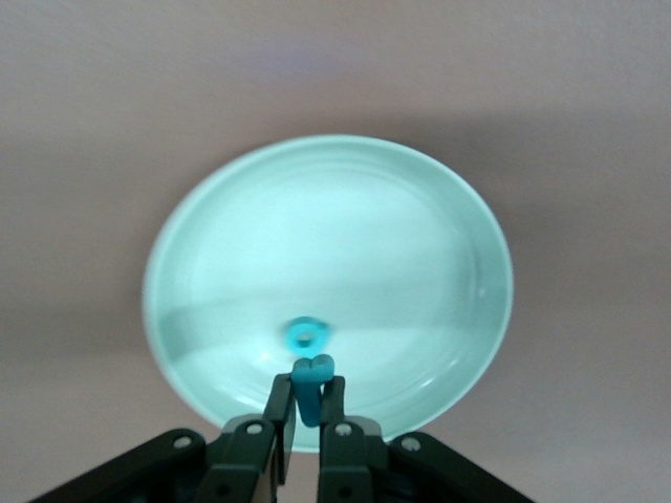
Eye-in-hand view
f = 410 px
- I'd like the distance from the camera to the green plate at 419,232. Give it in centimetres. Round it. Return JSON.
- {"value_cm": 23}
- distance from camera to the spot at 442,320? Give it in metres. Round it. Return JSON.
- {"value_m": 0.25}
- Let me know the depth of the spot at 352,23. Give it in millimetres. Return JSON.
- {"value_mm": 190}
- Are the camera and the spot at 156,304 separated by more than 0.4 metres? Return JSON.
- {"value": false}
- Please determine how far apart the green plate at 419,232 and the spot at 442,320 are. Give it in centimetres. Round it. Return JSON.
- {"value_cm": 6}
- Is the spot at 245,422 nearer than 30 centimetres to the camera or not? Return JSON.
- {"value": true}
